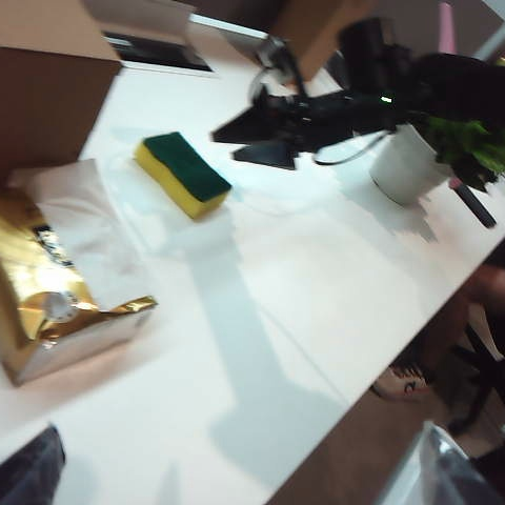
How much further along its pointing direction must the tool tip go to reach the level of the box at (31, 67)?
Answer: It's 25 cm.
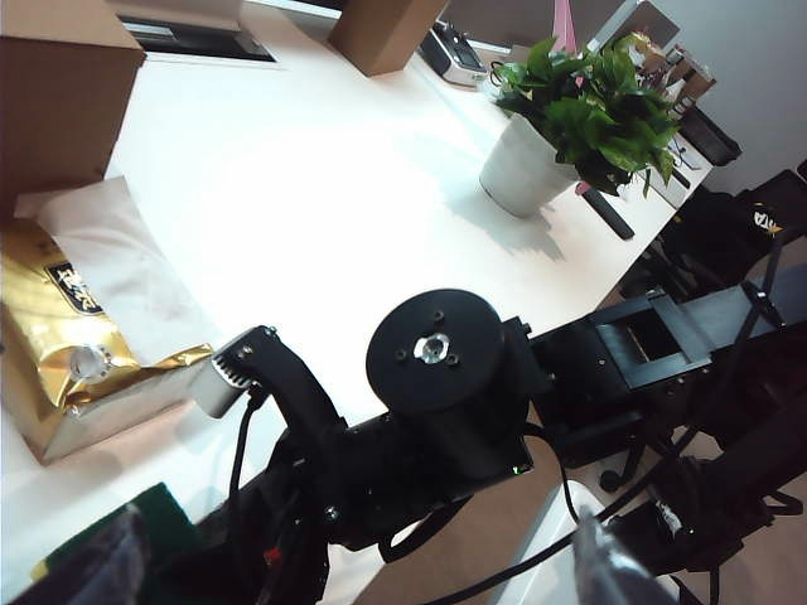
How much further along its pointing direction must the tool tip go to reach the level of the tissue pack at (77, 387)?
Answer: It's 18 cm.
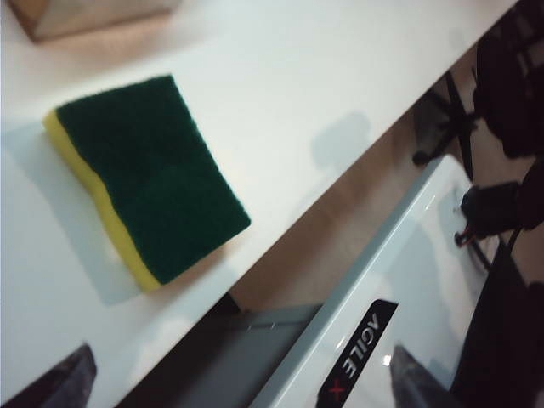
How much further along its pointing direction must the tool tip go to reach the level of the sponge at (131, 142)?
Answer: It's 13 cm.
